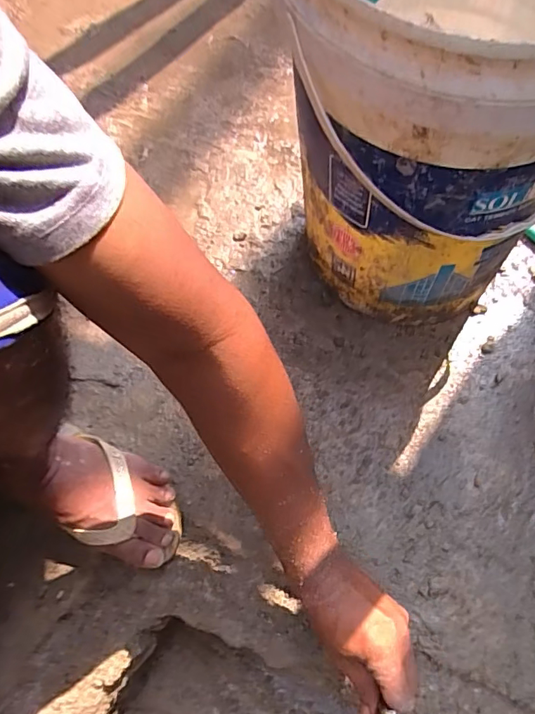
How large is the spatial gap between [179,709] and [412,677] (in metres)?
0.450

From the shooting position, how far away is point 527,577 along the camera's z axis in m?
0.470

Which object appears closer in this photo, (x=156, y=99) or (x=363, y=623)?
(x=363, y=623)

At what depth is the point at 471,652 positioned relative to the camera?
0.450 metres

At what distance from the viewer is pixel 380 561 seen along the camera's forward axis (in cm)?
49.8

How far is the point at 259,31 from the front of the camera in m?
0.874

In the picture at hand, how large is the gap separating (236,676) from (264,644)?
8.75 inches

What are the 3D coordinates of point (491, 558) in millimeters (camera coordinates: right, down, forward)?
(254, 228, 484)

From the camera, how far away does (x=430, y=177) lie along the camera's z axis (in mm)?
388

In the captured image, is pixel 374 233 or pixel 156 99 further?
pixel 156 99

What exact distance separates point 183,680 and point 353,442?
43.8cm

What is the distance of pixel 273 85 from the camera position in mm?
820

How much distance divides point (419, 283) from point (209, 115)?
0.473 metres

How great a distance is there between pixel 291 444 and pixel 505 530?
314mm

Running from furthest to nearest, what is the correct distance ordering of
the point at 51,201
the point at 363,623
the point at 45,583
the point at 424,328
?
the point at 424,328 > the point at 45,583 > the point at 363,623 > the point at 51,201

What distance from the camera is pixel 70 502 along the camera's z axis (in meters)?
0.510

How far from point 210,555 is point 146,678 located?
286 mm

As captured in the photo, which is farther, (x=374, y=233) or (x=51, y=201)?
(x=374, y=233)

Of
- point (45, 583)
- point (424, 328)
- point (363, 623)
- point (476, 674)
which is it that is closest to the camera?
point (363, 623)

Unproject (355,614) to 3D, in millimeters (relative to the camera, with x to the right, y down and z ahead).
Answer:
(78, 218, 376)

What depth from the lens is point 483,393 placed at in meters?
0.568

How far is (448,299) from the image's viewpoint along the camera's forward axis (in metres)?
0.564

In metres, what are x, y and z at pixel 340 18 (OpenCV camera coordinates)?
(0.052, -0.211, 0.322)
